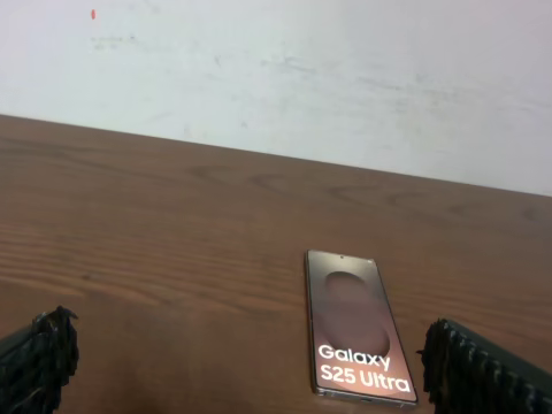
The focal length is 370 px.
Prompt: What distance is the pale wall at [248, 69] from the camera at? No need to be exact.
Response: Approx. 547 millimeters

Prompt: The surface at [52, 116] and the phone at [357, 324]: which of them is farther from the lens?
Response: The surface at [52, 116]

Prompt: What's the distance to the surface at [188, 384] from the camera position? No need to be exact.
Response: Approx. 255 millimeters

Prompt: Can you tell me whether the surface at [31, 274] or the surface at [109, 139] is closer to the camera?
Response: The surface at [31, 274]

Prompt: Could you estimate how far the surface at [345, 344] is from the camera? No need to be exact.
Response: Approx. 310 millimeters

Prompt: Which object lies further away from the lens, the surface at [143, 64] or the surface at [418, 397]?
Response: The surface at [143, 64]

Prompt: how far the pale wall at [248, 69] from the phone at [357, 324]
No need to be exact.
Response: Approx. 390 millimeters

